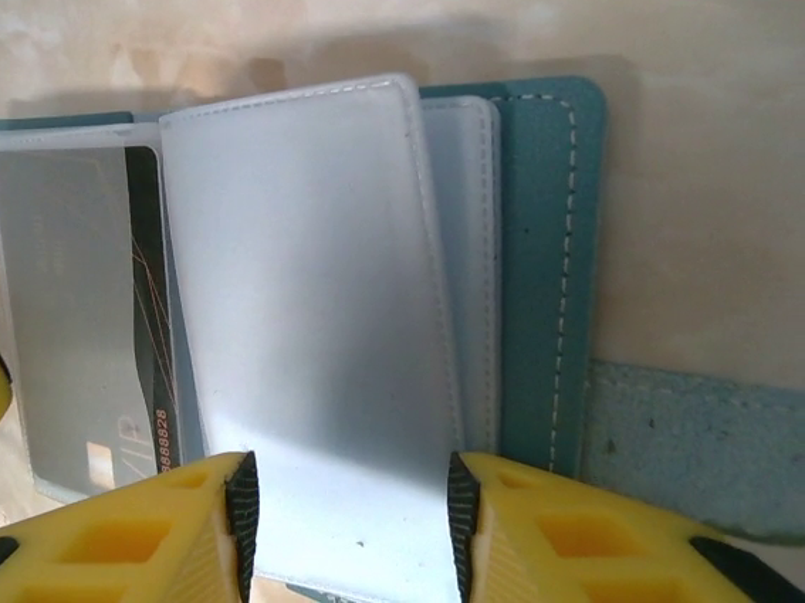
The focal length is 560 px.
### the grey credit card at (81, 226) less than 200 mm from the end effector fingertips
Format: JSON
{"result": true}

